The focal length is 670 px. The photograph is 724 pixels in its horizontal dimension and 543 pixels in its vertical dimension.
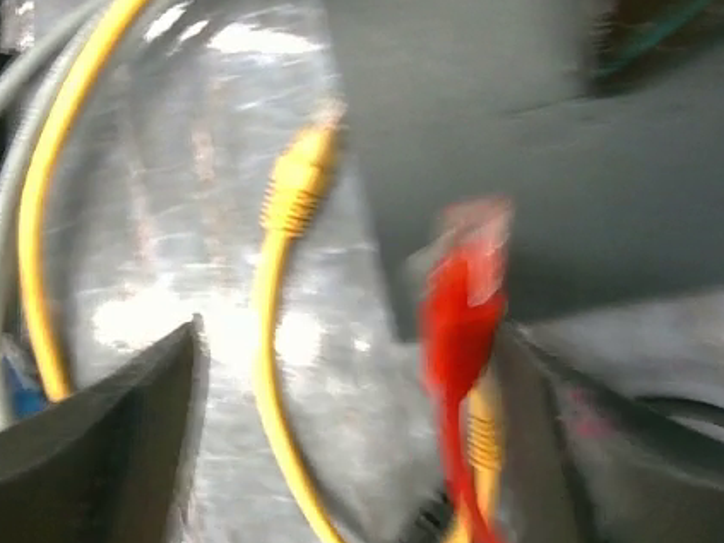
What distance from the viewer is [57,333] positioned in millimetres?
230

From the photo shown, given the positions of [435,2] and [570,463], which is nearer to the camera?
[570,463]

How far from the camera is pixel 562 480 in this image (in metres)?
0.097

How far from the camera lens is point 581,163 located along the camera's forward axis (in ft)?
0.559

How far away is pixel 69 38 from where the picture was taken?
0.700 ft

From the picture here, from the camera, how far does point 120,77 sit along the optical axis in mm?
215

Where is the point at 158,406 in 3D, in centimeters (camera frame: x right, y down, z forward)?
(-3.3, 2.2, 11.0)

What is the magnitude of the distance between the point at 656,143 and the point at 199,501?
0.182 meters

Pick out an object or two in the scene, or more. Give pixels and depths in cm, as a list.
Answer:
- red plug [469,285]: 14.7 cm
- yellow plug [298,170]: 20.3 cm

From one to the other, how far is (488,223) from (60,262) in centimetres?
14.5

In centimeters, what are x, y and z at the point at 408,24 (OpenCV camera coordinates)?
(1.2, -6.4, 17.3)

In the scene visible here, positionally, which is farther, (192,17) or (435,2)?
(192,17)

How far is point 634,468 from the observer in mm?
74

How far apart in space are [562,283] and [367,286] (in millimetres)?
62

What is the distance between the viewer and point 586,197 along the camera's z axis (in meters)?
0.172

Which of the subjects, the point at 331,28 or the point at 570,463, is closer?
the point at 570,463

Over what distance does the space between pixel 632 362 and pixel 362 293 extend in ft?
0.278

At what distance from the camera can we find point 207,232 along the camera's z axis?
0.713 ft
